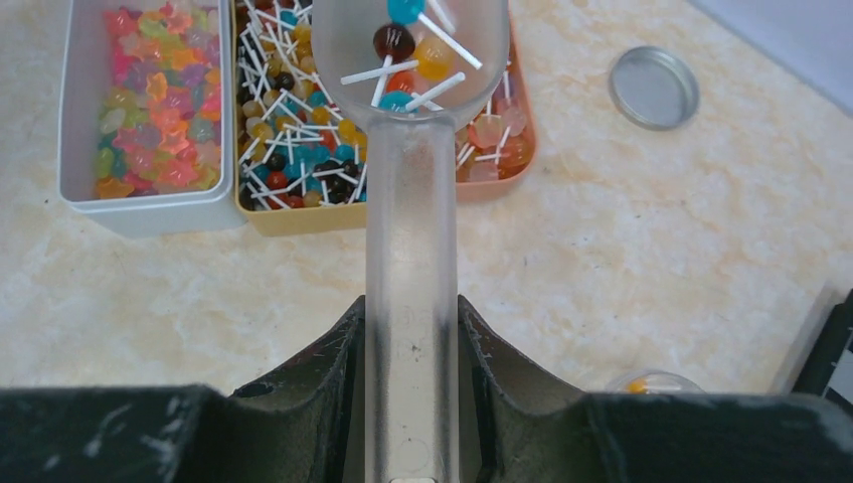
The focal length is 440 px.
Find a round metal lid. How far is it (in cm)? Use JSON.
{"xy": [655, 88], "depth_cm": 40.9}
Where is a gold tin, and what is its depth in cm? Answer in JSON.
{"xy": [303, 215], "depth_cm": 29.8}
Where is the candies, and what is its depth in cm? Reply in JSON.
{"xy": [152, 101], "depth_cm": 32.7}
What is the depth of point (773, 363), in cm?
34.9
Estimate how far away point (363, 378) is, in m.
0.098
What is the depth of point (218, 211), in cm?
29.5
